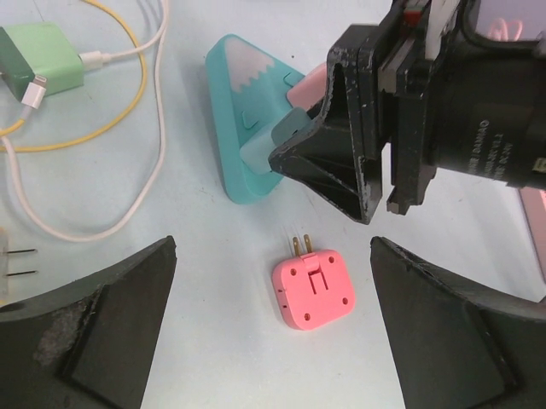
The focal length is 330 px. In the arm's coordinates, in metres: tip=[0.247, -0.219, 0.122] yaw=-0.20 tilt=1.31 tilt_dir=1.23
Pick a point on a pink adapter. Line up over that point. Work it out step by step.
Pink adapter: pixel (311, 283)
Spot straight below the gripper: (203, 284)
Gap right in the picture ≈ 0.085 m
Gap up in the picture ≈ 0.005 m
Picture right, in the arm's axes = (cos(yaw), sin(yaw)) = (cos(-0.20), sin(-0.20)) = (0.980, -0.199)
Picture up, in the arm's axes = (-sin(yaw), cos(yaw)) = (0.199, 0.980)
Move = gap right * picture right + gap up * picture up = 0.085 * (0.980, -0.199) + 0.005 * (0.199, 0.980) = (0.084, -0.012) m
Target = tip + move = (0.247, -0.219) + (0.084, -0.012) = (0.331, -0.231) m
Distance to move = sqrt(0.084^2 + (-0.012)^2) = 0.085 m
Already lined up (within 0.02 m)? 0.085 >= 0.02, so no
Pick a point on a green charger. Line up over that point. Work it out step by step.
Green charger: pixel (37, 48)
Spot straight below the gripper: (203, 284)
Gap right in the picture ≈ -0.130 m
Gap up in the picture ≈ 0.138 m
Picture right, in the arm's axes = (cos(yaw), sin(yaw)) = (cos(-0.20), sin(-0.20)) = (0.980, -0.199)
Picture up, in the arm's axes = (-sin(yaw), cos(yaw)) = (0.199, 0.980)
Move = gap right * picture right + gap up * picture up = -0.130 * (0.980, -0.199) + 0.138 * (0.199, 0.980) = (-0.100, 0.161) m
Target = tip + move = (0.247, -0.219) + (-0.100, 0.161) = (0.147, -0.058) m
Distance to move = sqrt((-0.100)^2 + 0.161^2) = 0.190 m
Already lined up (within 0.02 m)? 0.190 >= 0.02, so no
